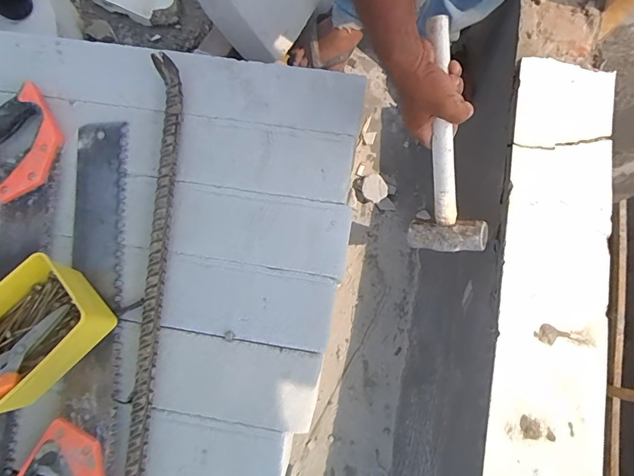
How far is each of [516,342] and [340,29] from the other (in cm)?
60.4

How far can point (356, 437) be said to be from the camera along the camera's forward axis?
0.67 m

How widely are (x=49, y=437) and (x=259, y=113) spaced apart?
0.49 m

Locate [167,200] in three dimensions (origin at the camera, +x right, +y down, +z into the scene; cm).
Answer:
(-20.0, -5.0, 53.2)

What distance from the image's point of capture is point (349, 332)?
2.286 ft

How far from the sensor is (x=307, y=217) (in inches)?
21.30

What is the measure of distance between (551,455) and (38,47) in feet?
2.92

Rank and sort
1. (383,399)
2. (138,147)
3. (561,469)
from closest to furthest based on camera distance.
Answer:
(561,469), (138,147), (383,399)

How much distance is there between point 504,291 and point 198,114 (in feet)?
1.57

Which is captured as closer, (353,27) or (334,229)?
(334,229)

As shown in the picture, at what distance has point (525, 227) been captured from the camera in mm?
517

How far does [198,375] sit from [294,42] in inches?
24.09

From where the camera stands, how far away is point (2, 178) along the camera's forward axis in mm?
539

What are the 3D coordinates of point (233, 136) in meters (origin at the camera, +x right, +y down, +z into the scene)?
(-0.119, -0.146, 0.570)

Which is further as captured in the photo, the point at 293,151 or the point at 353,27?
the point at 353,27

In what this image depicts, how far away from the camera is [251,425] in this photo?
0.49 metres

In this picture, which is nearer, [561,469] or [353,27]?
[561,469]

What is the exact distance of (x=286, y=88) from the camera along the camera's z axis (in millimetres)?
585

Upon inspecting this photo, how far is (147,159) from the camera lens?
565 mm

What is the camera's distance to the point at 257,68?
1.911ft

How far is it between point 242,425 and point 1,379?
267 mm

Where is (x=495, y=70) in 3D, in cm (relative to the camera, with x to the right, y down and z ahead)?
(28.6, -26.8, 63.5)

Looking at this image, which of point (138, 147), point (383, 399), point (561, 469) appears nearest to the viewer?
point (561, 469)
